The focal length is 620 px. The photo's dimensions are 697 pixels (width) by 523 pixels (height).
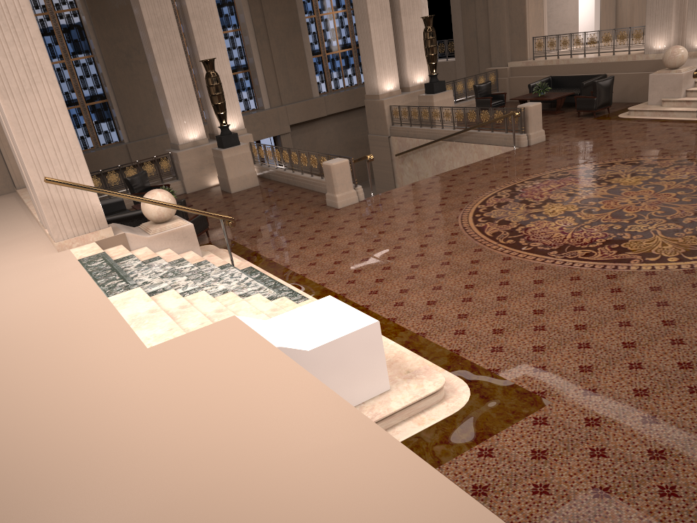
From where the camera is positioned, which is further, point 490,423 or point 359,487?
point 490,423

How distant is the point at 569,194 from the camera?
399 inches

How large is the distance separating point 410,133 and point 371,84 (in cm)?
200

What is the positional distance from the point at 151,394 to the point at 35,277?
397 cm

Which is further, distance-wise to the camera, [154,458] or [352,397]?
[352,397]

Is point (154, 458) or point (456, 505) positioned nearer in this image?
point (456, 505)

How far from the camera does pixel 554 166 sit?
38.8 feet

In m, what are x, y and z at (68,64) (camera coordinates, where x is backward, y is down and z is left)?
(-20.26, -6.10, 8.73)

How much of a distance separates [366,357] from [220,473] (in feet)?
6.68

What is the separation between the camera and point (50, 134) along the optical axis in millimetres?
7954

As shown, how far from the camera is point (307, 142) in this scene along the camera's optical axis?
81.0 feet

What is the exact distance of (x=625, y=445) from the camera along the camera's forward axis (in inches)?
171

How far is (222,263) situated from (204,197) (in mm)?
6128

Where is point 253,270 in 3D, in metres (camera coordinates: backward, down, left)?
(-8.77, 0.13, 1.33)

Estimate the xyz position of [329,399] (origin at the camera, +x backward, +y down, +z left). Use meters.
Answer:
(-3.78, 0.85, 0.12)

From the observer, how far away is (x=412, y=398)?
5102 mm

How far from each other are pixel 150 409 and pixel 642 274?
5459mm

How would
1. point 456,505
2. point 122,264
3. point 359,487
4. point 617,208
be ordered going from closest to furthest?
point 456,505, point 359,487, point 122,264, point 617,208

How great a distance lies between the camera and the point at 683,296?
6.29 m

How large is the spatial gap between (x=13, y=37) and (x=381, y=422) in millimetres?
6270

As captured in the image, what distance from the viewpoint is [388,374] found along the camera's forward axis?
5534 millimetres

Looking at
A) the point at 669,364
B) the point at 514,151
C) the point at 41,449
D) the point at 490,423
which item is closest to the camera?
the point at 41,449

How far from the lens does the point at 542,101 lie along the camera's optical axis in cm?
1769
